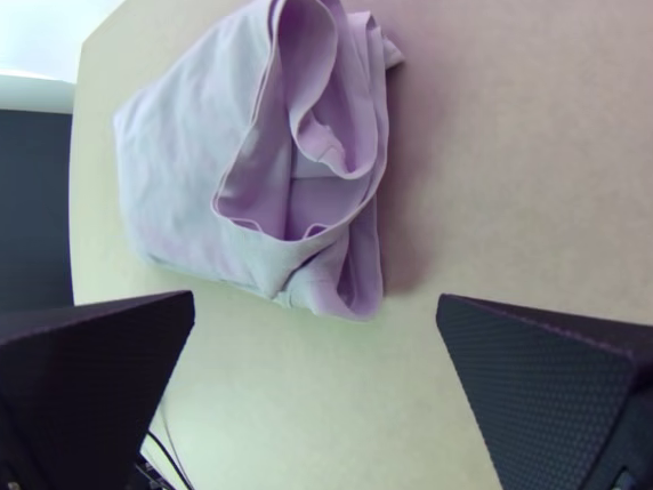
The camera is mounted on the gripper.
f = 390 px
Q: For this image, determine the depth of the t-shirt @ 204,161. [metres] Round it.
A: 0.27 m
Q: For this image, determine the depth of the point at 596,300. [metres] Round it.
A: 0.16 m
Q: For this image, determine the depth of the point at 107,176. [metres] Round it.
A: 0.50 m
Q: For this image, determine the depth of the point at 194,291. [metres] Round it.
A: 0.37 m
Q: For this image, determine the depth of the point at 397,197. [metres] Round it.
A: 0.22 m
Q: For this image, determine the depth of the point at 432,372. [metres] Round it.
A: 0.22 m
